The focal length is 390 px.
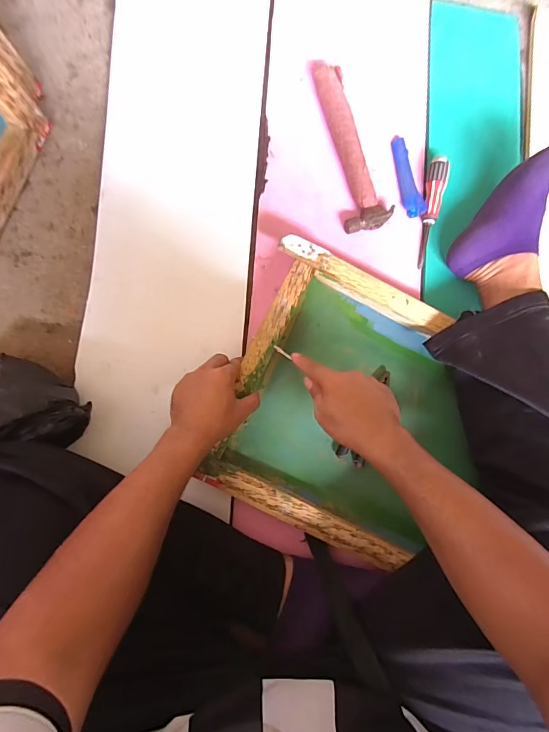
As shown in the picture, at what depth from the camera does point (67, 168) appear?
0.590m

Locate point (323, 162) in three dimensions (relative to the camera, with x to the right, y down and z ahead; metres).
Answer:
(0.078, -0.325, 0.622)

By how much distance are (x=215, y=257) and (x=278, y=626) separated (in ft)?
1.683

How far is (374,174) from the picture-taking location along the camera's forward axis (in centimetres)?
62.8

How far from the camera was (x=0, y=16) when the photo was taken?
0.581m

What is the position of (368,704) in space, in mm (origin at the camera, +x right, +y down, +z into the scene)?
(89, 323, 372)

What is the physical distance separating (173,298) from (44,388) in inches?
8.41

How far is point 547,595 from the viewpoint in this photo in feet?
1.008

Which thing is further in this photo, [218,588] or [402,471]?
[218,588]

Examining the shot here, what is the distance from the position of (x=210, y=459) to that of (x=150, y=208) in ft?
1.261

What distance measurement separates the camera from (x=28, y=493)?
1.274 feet

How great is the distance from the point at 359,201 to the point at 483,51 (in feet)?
1.186

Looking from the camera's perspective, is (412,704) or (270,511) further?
(270,511)

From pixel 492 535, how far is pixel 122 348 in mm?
500

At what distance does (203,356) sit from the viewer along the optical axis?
0.583 m

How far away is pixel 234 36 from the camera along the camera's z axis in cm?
62.1

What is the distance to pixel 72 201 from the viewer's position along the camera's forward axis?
0.588m

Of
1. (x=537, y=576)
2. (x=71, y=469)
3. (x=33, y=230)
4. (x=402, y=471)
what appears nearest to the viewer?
(x=537, y=576)

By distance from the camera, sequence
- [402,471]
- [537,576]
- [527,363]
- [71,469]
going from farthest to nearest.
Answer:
[527,363] > [71,469] > [402,471] > [537,576]

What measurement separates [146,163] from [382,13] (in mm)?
473

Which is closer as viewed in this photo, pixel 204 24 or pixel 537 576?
pixel 537 576

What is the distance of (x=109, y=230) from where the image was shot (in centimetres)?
57.7

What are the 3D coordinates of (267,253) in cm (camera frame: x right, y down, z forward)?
(-1.1, -17.5, 60.5)
